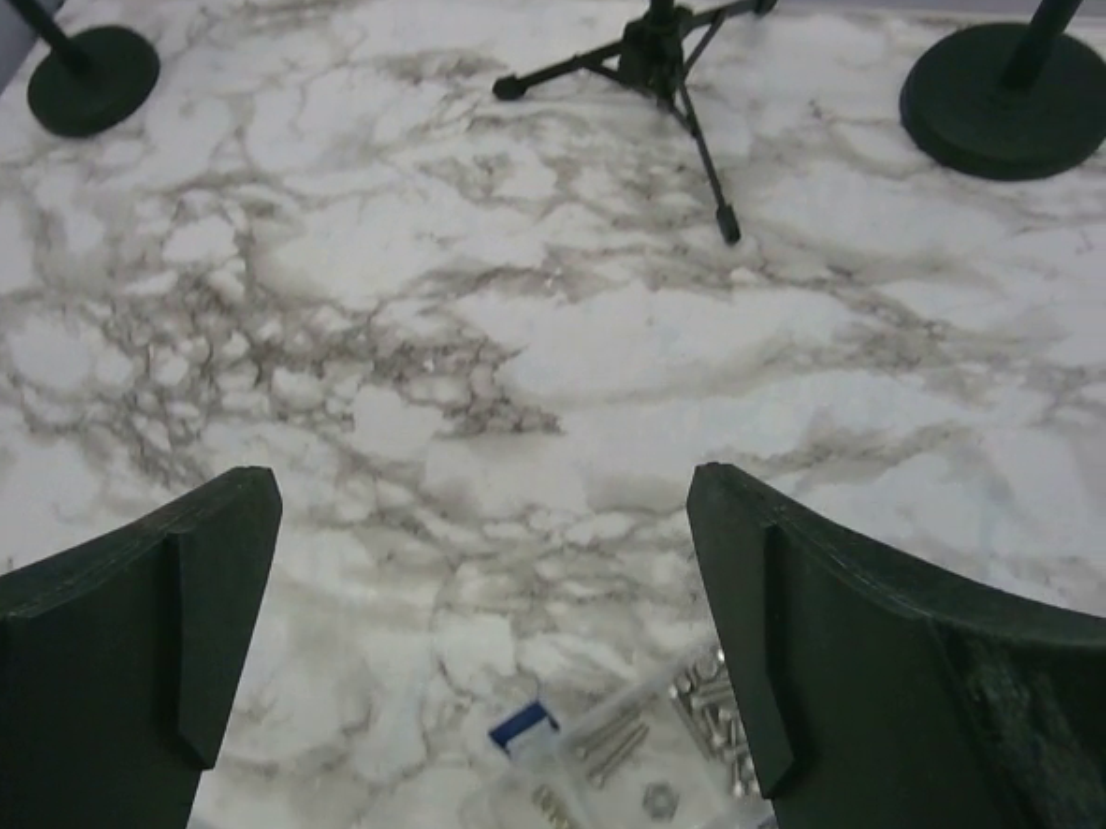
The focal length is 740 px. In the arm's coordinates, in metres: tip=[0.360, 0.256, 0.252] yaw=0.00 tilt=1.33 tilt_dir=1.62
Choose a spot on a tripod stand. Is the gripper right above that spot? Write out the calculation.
Tripod stand: pixel (654, 66)
Where the gripper would land: (593, 638)
Error right in the picture ~ 0.059 m
Error up in the picture ~ 0.304 m
Picture right, in the arm's axes = (cos(yaw), sin(yaw)) = (cos(0.00), sin(0.00)) = (1.000, 0.000)
Picture up, in the arm's axes = (-sin(yaw), cos(yaw)) = (0.000, 1.000)
Move = error right * picture right + error up * picture up = 0.059 * (1.000, 0.000) + 0.304 * (0.000, 1.000) = (0.059, 0.304) m
Goal = tip + move = (0.360, 0.256) + (0.059, 0.304) = (0.419, 0.560) m
Length of the move = sqrt(0.059**2 + 0.304**2) = 0.310 m
Lined up (within 0.02 m)? 0.310 >= 0.02, so no
